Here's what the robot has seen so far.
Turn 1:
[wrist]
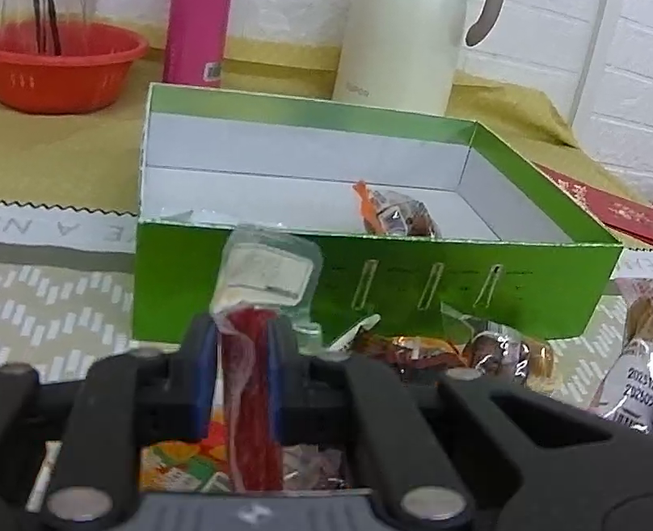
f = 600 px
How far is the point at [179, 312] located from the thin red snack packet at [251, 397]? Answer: 6 inches
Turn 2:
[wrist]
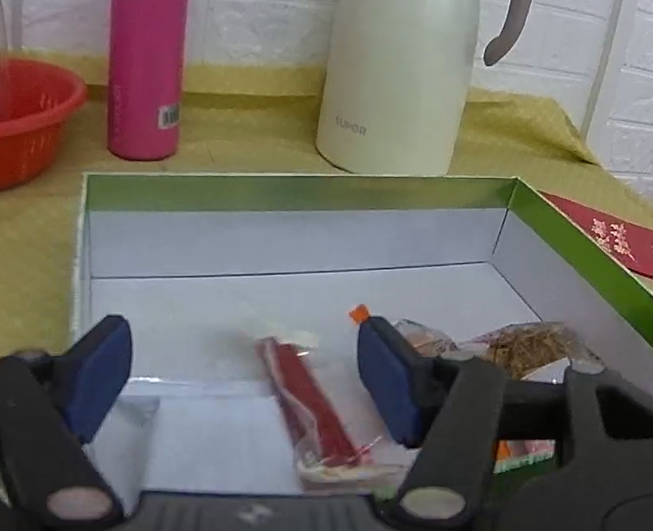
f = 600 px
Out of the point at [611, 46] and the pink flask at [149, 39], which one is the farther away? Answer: the point at [611, 46]
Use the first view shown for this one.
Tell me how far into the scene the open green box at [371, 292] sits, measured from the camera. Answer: 12 inches
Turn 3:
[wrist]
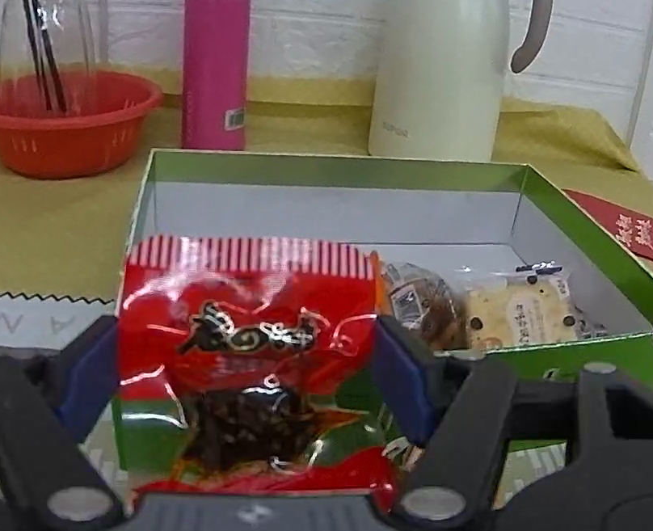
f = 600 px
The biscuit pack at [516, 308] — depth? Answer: 12 inches
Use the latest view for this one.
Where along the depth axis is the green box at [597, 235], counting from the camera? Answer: 14 inches
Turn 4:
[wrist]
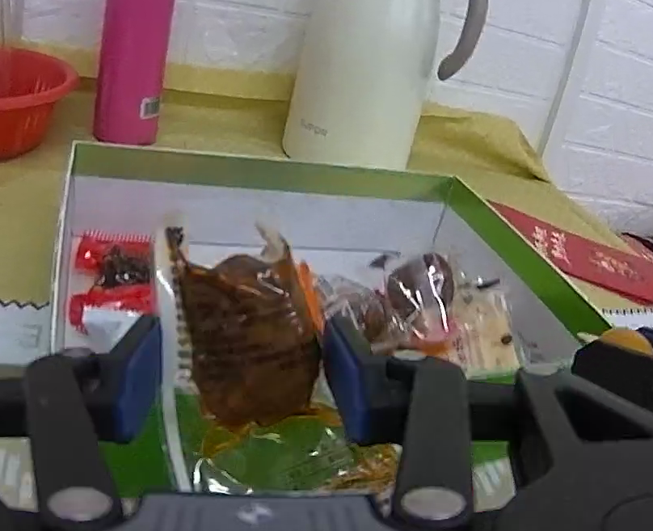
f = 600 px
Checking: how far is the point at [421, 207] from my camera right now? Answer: 17 inches
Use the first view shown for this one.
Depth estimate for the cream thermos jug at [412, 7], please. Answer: 22 inches
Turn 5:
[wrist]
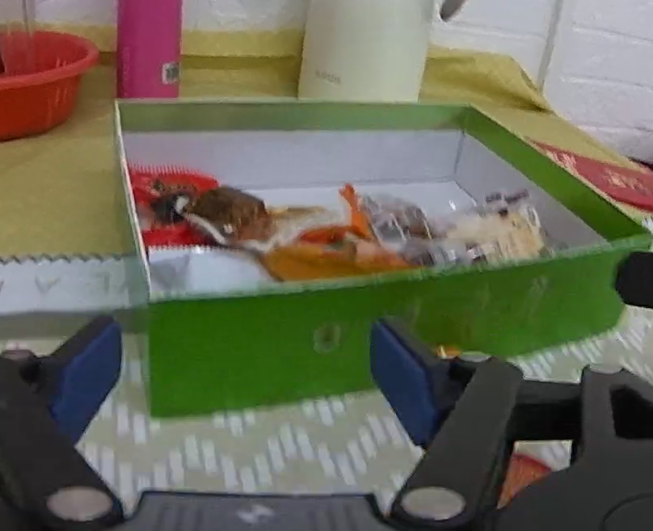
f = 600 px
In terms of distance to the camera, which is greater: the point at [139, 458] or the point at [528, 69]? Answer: the point at [528, 69]
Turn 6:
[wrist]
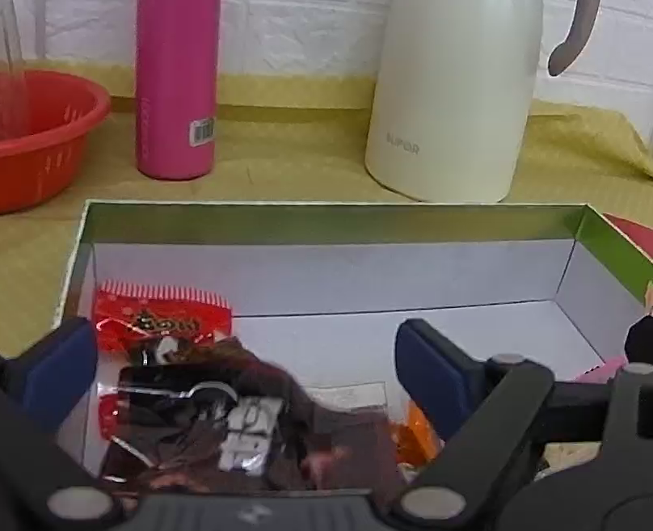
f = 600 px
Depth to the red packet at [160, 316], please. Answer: 11 inches
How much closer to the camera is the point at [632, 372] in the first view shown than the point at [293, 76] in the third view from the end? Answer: 18 inches
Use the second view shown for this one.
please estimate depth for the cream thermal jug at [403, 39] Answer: 18 inches
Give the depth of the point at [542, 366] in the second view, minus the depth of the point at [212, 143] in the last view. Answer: -8 inches
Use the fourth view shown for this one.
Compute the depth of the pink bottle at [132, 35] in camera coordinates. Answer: 19 inches
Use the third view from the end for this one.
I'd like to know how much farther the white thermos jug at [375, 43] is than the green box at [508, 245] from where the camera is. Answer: 5 inches
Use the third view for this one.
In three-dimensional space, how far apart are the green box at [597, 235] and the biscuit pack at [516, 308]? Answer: 4 inches
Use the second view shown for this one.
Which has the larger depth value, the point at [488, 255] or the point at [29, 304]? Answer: the point at [488, 255]
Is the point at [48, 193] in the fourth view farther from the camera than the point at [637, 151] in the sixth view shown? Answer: no
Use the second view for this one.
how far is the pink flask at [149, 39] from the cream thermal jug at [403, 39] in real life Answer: 8 inches
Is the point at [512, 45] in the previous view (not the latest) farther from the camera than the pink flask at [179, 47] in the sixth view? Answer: yes
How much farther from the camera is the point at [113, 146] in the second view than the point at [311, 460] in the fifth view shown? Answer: 9 inches
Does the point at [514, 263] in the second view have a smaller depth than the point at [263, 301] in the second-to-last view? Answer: no
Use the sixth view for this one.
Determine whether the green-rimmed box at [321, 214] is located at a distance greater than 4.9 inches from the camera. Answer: yes
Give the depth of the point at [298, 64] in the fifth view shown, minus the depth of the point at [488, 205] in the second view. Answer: 10 inches
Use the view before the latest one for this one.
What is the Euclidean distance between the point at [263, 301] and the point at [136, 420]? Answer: 3 inches
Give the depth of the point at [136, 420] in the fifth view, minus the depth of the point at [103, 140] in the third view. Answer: -9 inches
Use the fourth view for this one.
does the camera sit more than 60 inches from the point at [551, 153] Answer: no
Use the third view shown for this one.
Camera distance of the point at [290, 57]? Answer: 24 inches
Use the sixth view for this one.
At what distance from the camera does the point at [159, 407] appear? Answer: 8 inches
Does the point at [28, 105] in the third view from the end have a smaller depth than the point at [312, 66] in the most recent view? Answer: yes
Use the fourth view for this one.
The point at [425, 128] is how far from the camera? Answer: 27 inches
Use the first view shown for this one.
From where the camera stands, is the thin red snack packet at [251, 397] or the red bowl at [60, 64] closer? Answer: the thin red snack packet
